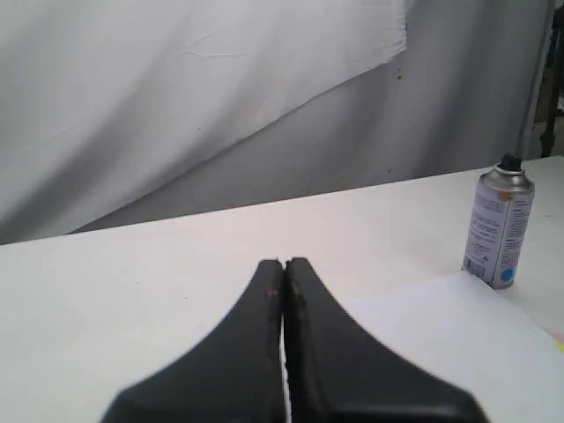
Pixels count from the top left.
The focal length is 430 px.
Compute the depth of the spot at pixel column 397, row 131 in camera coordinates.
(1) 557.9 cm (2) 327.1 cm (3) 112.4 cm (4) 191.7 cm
(3) 112.4 cm
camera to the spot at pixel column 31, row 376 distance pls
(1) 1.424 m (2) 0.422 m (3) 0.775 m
(2) 0.422 m
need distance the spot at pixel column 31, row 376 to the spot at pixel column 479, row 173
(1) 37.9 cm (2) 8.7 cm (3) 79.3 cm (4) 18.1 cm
(3) 79.3 cm
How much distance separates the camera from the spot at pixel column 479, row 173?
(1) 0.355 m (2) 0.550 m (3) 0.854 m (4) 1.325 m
(3) 0.854 m
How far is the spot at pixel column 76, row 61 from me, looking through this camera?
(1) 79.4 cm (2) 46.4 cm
(1) 79.4 cm
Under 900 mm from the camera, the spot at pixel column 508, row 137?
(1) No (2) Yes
(1) No
